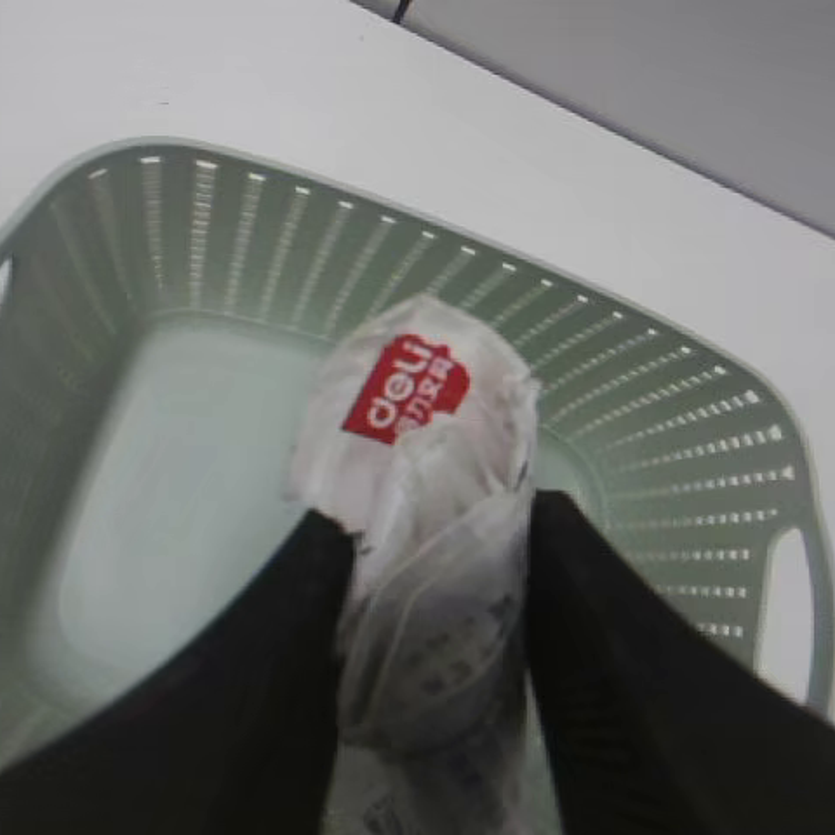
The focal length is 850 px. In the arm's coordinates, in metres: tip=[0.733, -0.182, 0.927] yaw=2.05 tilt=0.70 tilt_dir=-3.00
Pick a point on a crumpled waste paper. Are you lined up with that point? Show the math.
Crumpled waste paper: pixel (420, 437)
Spot straight below the gripper: (444, 565)
Error right in the picture ~ -0.008 m
Error up in the picture ~ 0.015 m
Picture right, in the arm's axes = (cos(yaw), sin(yaw)) = (cos(2.05), sin(2.05)) = (-0.461, 0.887)
Picture up, in the arm's axes = (-sin(yaw), cos(yaw)) = (-0.887, -0.461)
Move = error right * picture right + error up * picture up = -0.008 * (-0.461, 0.887) + 0.015 * (-0.887, -0.461) = (-0.010, -0.014) m
Target = tip + move = (0.733, -0.182) + (-0.010, -0.014) = (0.723, -0.196) m
Distance to move = sqrt((-0.010)**2 + (-0.014)**2) = 0.017 m
Lined up (within 0.02 m)? 0.017 < 0.02, so yes
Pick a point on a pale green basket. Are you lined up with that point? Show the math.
Pale green basket: pixel (221, 218)
Spot straight below the gripper: (444, 565)
Error right in the picture ~ -0.031 m
Error up in the picture ~ 0.088 m
Picture right, in the arm's axes = (cos(yaw), sin(yaw)) = (cos(2.05), sin(2.05)) = (-0.461, 0.887)
Picture up, in the arm's axes = (-sin(yaw), cos(yaw)) = (-0.887, -0.461)
Move = error right * picture right + error up * picture up = -0.031 * (-0.461, 0.887) + 0.088 * (-0.887, -0.461) = (-0.064, -0.068) m
Target = tip + move = (0.733, -0.182) + (-0.064, -0.068) = (0.669, -0.250) m
Distance to move = sqrt((-0.064)**2 + (-0.068)**2) = 0.093 m
Lined up (within 0.02 m)? 0.093 >= 0.02, so no
